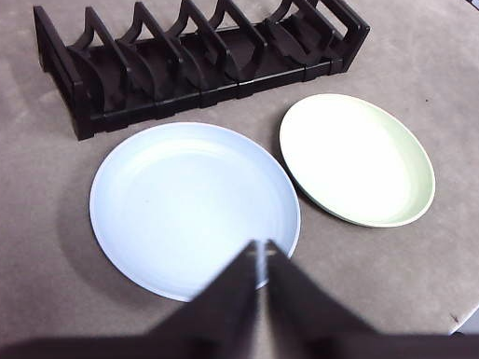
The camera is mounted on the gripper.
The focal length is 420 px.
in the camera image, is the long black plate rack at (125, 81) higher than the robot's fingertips yes
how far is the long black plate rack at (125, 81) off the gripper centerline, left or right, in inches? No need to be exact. left by 5 inches
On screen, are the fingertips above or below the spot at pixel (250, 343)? above
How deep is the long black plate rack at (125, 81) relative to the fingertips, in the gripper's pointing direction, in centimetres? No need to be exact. ~32 centimetres
